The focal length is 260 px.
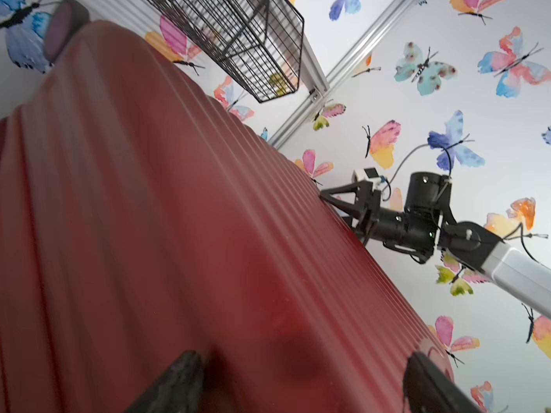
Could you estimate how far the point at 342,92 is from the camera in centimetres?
78.2

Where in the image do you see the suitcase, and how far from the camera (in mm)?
(134, 235), 132 mm

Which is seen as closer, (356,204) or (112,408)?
(112,408)

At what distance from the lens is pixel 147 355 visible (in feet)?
0.359

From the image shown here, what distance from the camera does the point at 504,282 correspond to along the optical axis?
330 millimetres

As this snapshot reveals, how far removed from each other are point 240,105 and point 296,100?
206 mm

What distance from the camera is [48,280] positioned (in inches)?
5.56

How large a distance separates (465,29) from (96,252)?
36.02 inches

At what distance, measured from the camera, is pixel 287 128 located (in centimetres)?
80.2

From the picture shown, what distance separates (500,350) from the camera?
1.875ft

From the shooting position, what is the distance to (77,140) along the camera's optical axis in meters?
0.167

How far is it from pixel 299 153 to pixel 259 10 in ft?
1.414

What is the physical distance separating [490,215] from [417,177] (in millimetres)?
357

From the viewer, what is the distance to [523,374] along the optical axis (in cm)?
54.9

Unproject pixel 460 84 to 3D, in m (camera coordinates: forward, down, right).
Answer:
(0.653, -0.302, 0.491)

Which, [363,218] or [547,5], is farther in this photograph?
[547,5]

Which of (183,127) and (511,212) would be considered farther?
(511,212)

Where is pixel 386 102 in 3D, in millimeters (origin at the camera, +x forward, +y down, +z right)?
(727, -277, 321)
